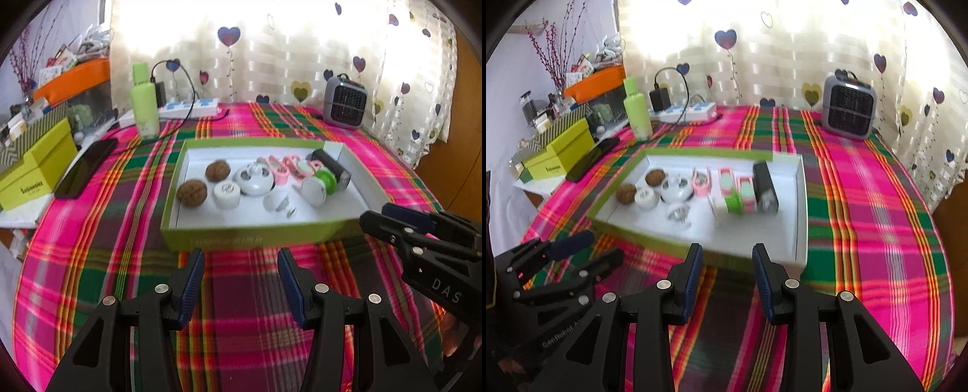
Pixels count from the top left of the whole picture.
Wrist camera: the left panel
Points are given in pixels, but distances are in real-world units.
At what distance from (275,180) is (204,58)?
0.448 meters

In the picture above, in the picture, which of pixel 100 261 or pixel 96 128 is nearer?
pixel 100 261

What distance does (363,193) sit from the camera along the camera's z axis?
0.215 m

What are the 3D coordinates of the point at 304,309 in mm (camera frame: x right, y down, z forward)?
(27, 44, 66)

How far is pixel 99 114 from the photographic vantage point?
37.6 centimetres

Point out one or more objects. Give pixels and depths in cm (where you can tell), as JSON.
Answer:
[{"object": "power strip", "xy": [196, 109], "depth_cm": 37.0}, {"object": "white jar", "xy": [227, 196], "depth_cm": 18.1}, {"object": "green bottle", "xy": [144, 102], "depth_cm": 26.1}, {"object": "green-walled box tray", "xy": [241, 239], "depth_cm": 14.8}, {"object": "yellow-green box", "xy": [35, 168]}, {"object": "white plug", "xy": [276, 202], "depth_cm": 19.4}]

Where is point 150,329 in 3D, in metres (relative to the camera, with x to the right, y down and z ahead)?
(-0.033, 0.045, 0.050)

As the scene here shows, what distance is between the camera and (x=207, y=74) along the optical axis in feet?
1.410

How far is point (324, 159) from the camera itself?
227mm

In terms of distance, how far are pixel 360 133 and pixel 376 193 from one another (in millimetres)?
312

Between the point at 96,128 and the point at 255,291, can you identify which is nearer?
the point at 255,291

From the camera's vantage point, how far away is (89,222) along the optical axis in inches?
6.79

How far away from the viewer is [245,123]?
1.188 feet

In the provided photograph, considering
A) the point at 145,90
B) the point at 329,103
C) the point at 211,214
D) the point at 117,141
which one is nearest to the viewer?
the point at 211,214

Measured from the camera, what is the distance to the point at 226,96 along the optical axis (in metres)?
0.488

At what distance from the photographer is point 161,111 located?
1.191ft

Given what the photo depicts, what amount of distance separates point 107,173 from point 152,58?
410 mm

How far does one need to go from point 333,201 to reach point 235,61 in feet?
1.519
